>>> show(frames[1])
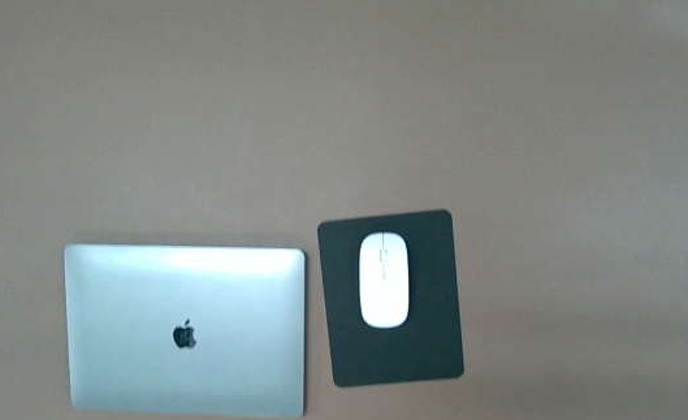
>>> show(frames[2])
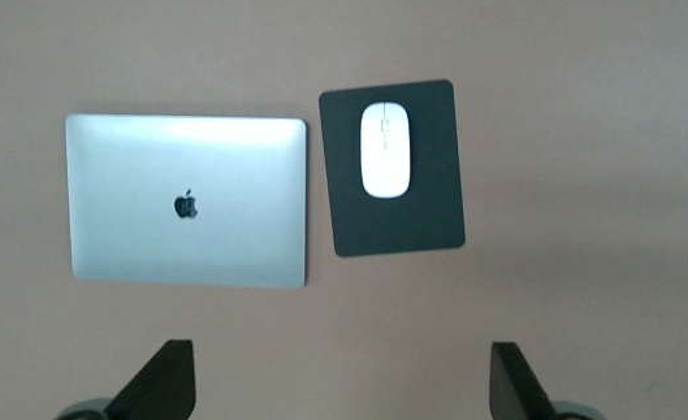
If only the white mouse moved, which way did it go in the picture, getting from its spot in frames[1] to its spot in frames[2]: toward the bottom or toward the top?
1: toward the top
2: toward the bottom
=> 1
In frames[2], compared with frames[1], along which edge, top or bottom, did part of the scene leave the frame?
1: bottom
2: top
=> 2
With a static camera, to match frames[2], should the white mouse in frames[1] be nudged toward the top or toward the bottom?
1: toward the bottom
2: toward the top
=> 2
